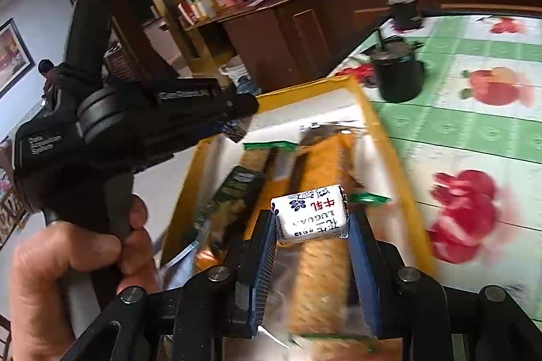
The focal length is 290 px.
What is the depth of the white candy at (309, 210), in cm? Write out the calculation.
Actual size ≈ 2.1 cm
Edges: (307, 190), (313, 239)
Size in the image = sqrt((313 - 307)^2 + (239 - 190)^2) = 49 px
Depth = focal length * actual size / size in the image = 290 * 2.1 / 49 = 12.4 cm
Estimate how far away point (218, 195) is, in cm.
25.3
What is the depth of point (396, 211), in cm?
19.4
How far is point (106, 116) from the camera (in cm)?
10.4
